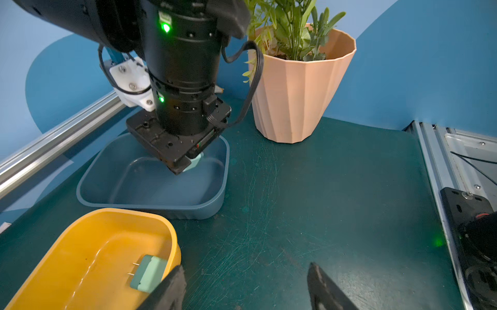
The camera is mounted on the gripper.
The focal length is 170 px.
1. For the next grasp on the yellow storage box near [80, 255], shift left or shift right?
Left, I think.
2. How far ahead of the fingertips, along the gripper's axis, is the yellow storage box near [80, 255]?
The yellow storage box near [80, 255]: 3.8 inches.
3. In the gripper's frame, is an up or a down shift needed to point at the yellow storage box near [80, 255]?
Move down.
